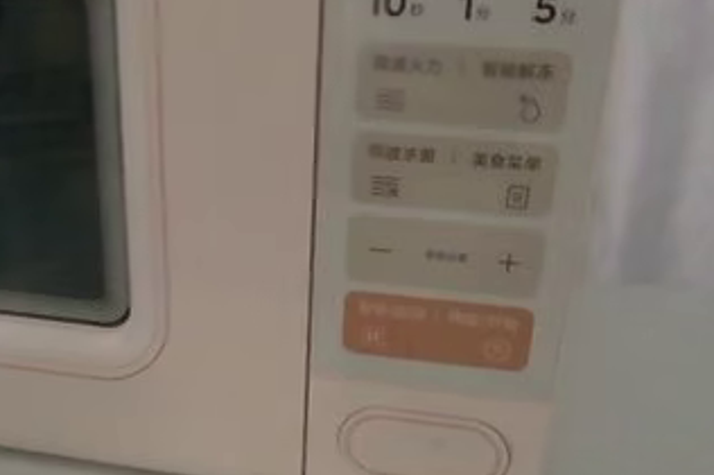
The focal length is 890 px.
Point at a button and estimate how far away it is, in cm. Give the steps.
Position in the image: (453, 451)
Edges: (341, 438), (507, 457)
Size in pixels = sqrt((507 - 341)^2 + (457 - 438)^2) = 167 px
Physical size ≈ 5.6 cm
Depth = focal length * physical size / size in pixels = 890 * 5.6 / 167 = 29.8 cm
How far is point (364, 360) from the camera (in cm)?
29.4
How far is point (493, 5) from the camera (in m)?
0.240
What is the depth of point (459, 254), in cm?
27.1
